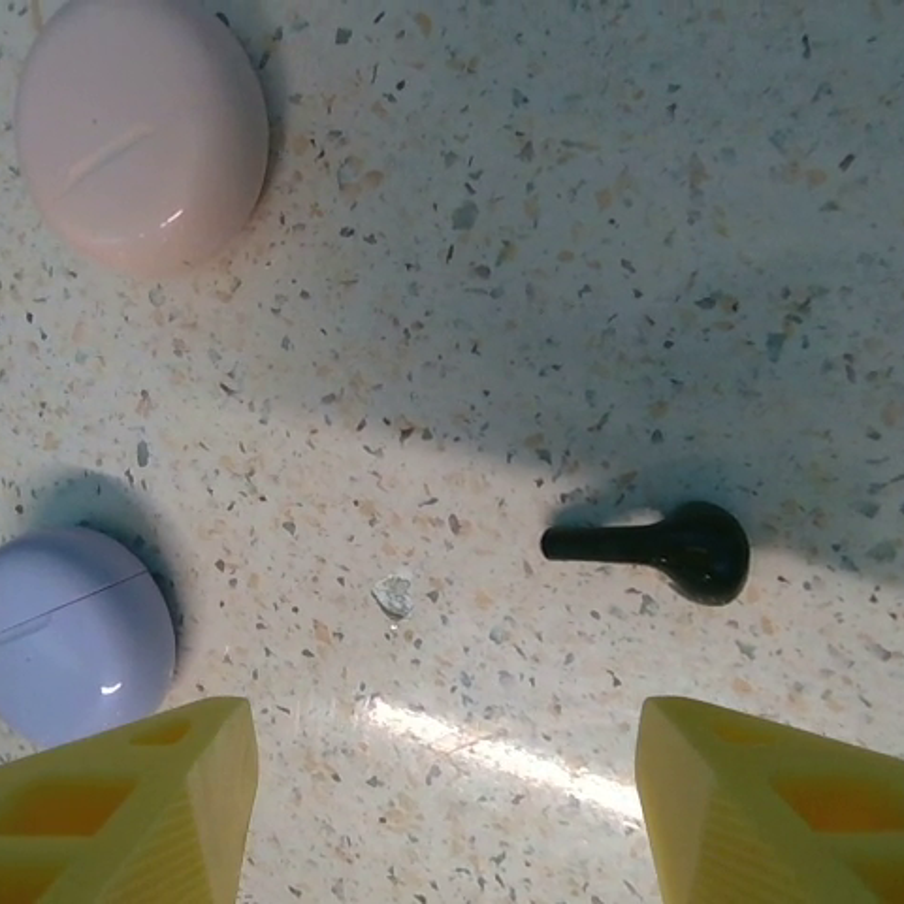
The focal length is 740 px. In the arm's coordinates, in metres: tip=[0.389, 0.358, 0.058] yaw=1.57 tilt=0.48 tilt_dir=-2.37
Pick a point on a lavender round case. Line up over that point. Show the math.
Lavender round case: pixel (70, 635)
Going straight down, the gripper lands at: (526, 621)
Gap right in the image ≈ -0.088 m
Gap up in the image ≈ -0.006 m
Image right, in the arm's axes = (cos(yaw), sin(yaw)) = (cos(1.57), sin(1.57)) = (0.001, 1.000)
Image up, in the arm's axes = (-sin(yaw), cos(yaw)) = (-1.000, 0.001)
Move = gap right × image right + gap up × image up = -0.088 × (0.001, 1.000) + (-0.006) × (-1.000, 0.001) = (0.006, -0.088) m
Target = tip + move = (0.389, 0.358) + (0.006, -0.088) = (0.395, 0.270) m
Length of the move = √(0.006² + (-0.088)²) = 0.088 m
Lined up already (within 0.02 m)? 0.088 ≥ 0.02, so no
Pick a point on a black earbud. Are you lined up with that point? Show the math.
Black earbud: pixel (658, 550)
Going straight down, the gripper lands at: (526, 621)
Gap right in the image ≈ 0.023 m
Gap up in the image ≈ 0.017 m
Image right, in the arm's axes = (cos(yaw), sin(yaw)) = (cos(1.57), sin(1.57)) = (0.001, 1.000)
Image up, in the arm's axes = (-sin(yaw), cos(yaw)) = (-1.000, 0.001)
Move = gap right × image right + gap up × image up = 0.023 × (0.001, 1.000) + 0.017 × (-1.000, 0.001) = (-0.017, 0.023) m
Target = tip + move = (0.389, 0.358) + (-0.017, 0.023) = (0.372, 0.381) m
Length of the move = √((-0.017)² + 0.023²) = 0.029 m
Lined up (within 0.02 m)? 0.029 ≥ 0.02, so no
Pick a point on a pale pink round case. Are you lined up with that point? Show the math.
Pale pink round case: pixel (144, 134)
Going straight down, the gripper lands at: (526, 621)
Gap right in the image ≈ -0.061 m
Gap up in the image ≈ 0.086 m
Image right, in the arm's axes = (cos(yaw), sin(yaw)) = (cos(1.57), sin(1.57)) = (0.001, 1.000)
Image up, in the arm's axes = (-sin(yaw), cos(yaw)) = (-1.000, 0.001)
Move = gap right × image right + gap up × image up = -0.061 × (0.001, 1.000) + 0.086 × (-1.000, 0.001) = (-0.086, -0.061) m
Target = tip + move = (0.389, 0.358) + (-0.086, -0.061) = (0.303, 0.297) m
Length of the move = √((-0.086)² + (-0.061)²) = 0.105 m
Lined up (within 0.02 m)? 0.105 ≥ 0.02, so no
